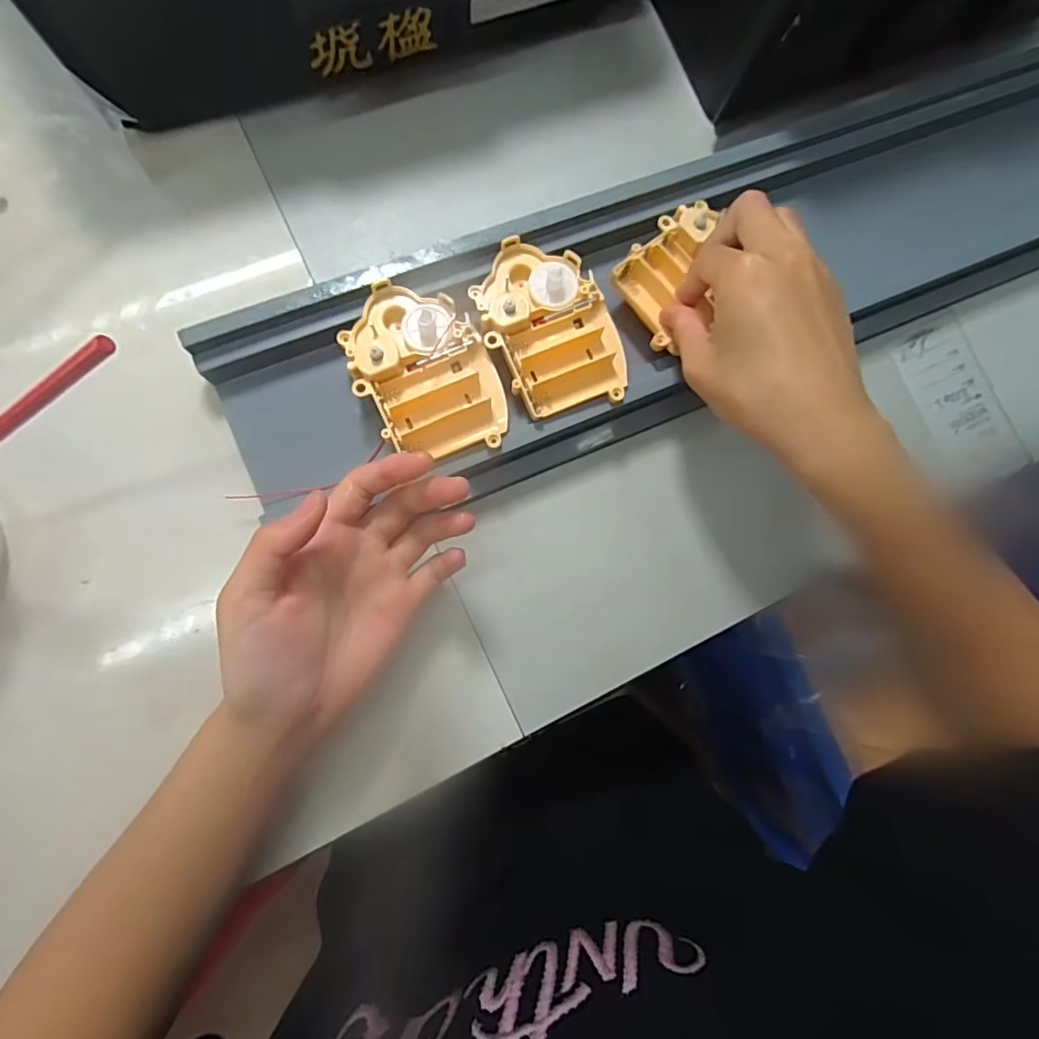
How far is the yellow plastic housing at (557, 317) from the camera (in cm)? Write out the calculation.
Opposite edges: (507, 236), (579, 406)
Real size ≈ 10.6 cm
Size in the image = √((579 − 507)² + (406 − 236)²) = 185 px
Focal length ≈ 550 px
Depth = focal length × real size ÷ size in the image = 550 × 10.6 ÷ 185 = 31.5 cm
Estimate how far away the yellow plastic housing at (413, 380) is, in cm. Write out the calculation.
Opposite edges: (439, 294), (438, 460)
Real size ≈ 9.1 cm
Size in the image = √((439 − 438)² + (460 − 294)²) = 166 px
Depth = focal length × real size ÷ size in the image = 550 × 9.1 ÷ 166 = 30.2 cm
